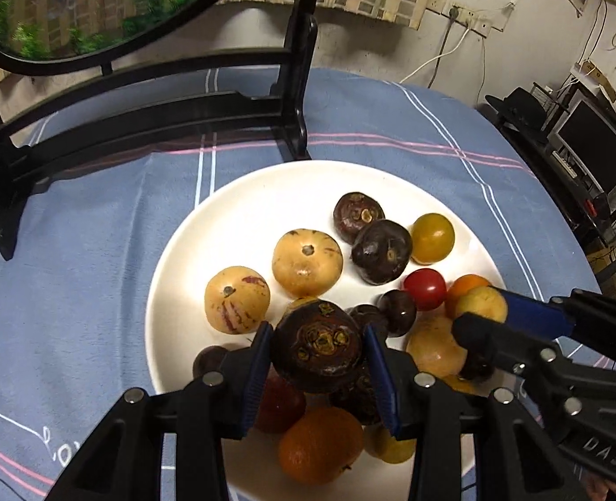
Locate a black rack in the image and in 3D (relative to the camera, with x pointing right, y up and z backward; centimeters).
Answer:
[297, 87], at (-1.1, 14.8, -21.6)

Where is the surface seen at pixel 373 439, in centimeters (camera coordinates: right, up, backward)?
(3.7, -10.9, -12.6)

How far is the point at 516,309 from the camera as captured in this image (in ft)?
0.36

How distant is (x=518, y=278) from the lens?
0.22m

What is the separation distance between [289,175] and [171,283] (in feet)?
0.40

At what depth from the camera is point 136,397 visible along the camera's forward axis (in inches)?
2.44

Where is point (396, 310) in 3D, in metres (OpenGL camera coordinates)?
(0.055, -0.038, -0.162)

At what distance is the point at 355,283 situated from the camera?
193 mm

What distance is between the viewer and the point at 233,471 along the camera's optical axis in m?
0.10

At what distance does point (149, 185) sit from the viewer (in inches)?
8.56

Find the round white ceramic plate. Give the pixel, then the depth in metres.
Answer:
(184, 252), 0.161 metres

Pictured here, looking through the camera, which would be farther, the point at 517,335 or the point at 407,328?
the point at 407,328

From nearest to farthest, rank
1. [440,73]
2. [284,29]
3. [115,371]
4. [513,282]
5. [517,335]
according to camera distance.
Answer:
1. [517,335]
2. [115,371]
3. [513,282]
4. [284,29]
5. [440,73]

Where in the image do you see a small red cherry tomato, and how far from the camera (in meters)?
(425,289), 0.171 meters

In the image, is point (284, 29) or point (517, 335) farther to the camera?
point (284, 29)

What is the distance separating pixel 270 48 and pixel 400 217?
19.1 cm

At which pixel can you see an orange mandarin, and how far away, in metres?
[319, 444], 0.099 metres

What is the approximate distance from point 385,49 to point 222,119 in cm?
83.7

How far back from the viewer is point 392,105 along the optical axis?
34.4 centimetres

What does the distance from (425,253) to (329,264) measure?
0.267 ft

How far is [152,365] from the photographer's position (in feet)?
0.38

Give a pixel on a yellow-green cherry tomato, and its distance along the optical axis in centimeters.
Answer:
(431, 238), 19.0 centimeters
